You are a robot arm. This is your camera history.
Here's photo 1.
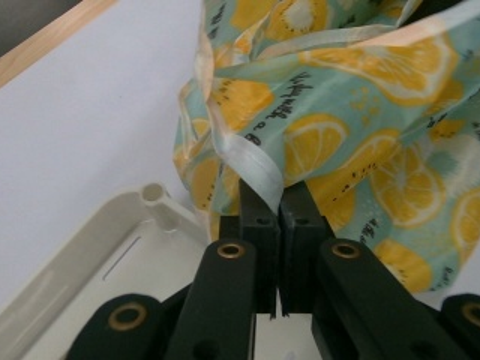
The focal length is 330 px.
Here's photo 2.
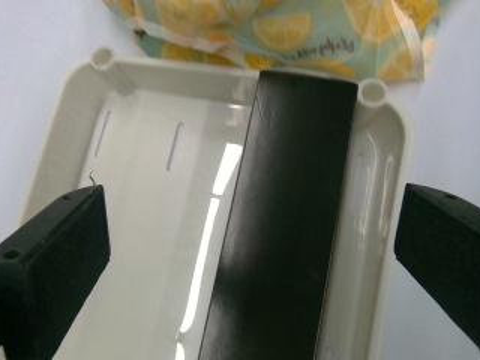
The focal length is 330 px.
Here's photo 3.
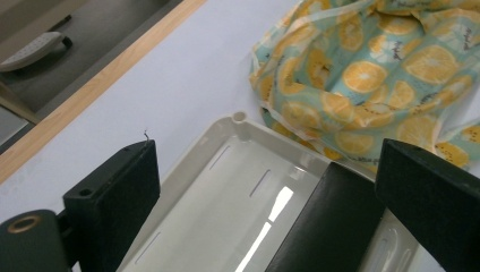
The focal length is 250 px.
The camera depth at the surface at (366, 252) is 206 millimetres.
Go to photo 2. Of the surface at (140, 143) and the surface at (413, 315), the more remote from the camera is the surface at (140, 143).
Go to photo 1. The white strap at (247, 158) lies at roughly 95 millimetres from the camera.
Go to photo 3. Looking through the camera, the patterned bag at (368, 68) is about 278 millimetres away.
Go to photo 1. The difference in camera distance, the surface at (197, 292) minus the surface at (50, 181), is -279 millimetres.
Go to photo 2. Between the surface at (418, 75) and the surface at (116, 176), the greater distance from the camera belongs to the surface at (116, 176).
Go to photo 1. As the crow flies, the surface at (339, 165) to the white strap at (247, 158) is 38 millimetres.
